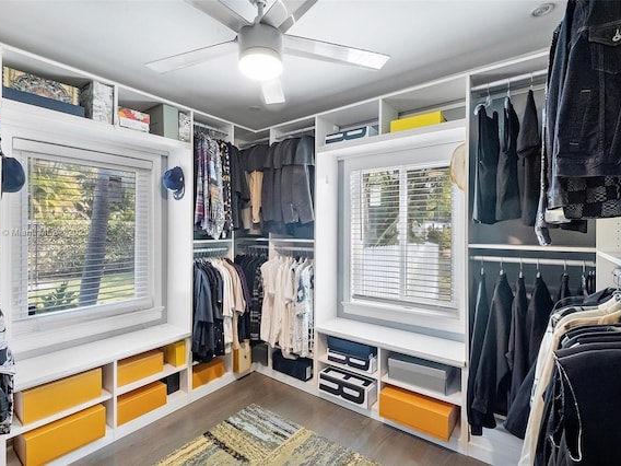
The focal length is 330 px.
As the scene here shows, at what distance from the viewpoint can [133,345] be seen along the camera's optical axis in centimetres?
242

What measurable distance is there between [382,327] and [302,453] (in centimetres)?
114

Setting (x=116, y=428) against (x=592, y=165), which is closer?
(x=592, y=165)

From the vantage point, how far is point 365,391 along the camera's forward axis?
255 centimetres

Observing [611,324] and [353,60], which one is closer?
[611,324]

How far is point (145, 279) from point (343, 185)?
1.97 meters

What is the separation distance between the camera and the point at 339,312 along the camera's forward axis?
10.4 ft

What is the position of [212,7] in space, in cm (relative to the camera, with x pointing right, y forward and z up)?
(-37, 124, 85)

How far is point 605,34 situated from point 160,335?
2935 millimetres

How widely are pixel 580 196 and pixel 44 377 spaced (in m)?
2.68

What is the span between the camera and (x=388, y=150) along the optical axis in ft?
9.28

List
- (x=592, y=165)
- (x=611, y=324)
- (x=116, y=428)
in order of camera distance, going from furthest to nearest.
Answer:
(x=116, y=428)
(x=611, y=324)
(x=592, y=165)

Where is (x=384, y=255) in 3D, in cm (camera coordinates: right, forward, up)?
(64, 294, -20)

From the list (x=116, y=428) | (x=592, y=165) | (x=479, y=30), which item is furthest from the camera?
(x=116, y=428)

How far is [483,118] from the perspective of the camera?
6.75 ft

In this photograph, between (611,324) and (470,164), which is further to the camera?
(470,164)

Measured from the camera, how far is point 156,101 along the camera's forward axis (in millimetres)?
2480

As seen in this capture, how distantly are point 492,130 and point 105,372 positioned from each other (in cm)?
302

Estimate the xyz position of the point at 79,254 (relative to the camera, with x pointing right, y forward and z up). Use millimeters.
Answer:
(-1764, 2475, -163)

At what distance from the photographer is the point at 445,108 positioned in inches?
102

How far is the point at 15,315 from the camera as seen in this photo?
2169 millimetres

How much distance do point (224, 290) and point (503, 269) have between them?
210cm

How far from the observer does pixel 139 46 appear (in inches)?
77.5
